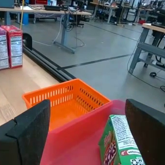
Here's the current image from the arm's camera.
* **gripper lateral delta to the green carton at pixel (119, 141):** 2.1 in to the right
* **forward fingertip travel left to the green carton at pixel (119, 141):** 2.8 in
